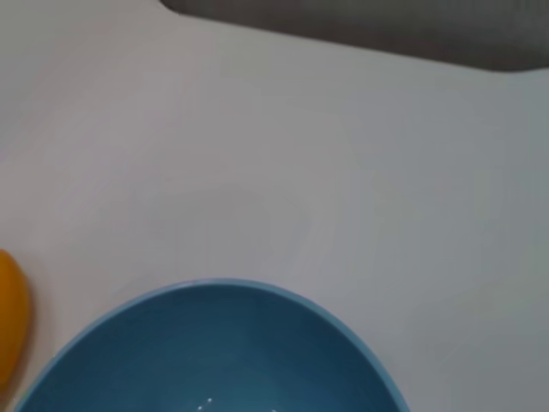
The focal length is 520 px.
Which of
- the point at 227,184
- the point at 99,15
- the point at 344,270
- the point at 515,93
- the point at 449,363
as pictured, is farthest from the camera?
the point at 99,15

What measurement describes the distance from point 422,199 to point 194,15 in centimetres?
35.1

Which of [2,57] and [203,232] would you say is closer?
[203,232]

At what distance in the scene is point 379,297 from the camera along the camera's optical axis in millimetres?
306

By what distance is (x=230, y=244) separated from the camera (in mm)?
337

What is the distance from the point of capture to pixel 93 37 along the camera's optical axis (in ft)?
1.700

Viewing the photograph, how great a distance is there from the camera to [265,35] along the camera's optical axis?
20.04 inches

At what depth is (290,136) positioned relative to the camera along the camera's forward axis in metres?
0.409

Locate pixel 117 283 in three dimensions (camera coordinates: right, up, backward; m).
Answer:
(-0.099, -0.047, -0.318)

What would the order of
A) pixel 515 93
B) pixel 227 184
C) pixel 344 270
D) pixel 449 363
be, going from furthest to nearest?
pixel 515 93, pixel 227 184, pixel 344 270, pixel 449 363

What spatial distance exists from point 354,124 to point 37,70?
0.296 m

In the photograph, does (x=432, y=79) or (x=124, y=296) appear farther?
(x=432, y=79)

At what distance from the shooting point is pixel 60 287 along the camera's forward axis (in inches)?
12.50

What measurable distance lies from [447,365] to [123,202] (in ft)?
0.768

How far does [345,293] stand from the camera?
308 millimetres

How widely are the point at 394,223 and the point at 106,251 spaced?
7.40 inches

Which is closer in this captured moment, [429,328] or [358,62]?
[429,328]

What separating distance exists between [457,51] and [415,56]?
39 millimetres

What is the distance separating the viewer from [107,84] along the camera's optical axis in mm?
464

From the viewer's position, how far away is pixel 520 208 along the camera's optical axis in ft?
1.152

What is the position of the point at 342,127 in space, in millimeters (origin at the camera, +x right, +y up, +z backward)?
(50, 64, -415)

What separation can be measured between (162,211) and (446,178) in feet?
0.662

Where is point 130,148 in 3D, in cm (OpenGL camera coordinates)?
(-11.6, 4.6, -40.5)
